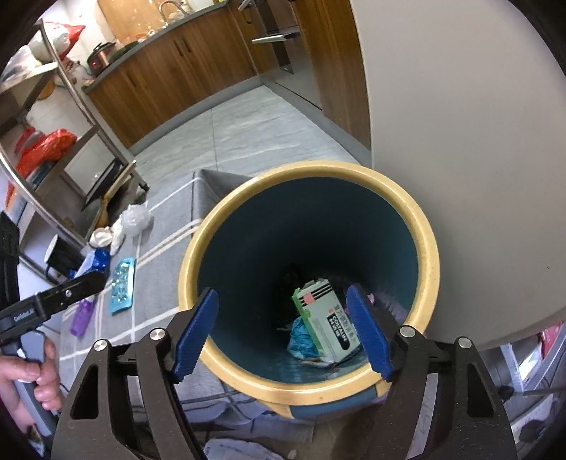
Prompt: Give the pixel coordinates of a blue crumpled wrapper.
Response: (301, 338)

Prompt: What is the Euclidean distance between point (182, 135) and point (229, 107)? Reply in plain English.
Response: The vector from point (182, 135) to point (229, 107) has a length of 37.5 centimetres.

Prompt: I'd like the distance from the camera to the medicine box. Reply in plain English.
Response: The z-distance from the camera to the medicine box is 30.8 centimetres.

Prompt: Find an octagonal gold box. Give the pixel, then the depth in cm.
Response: I can't answer that: there isn't an octagonal gold box in the photo.

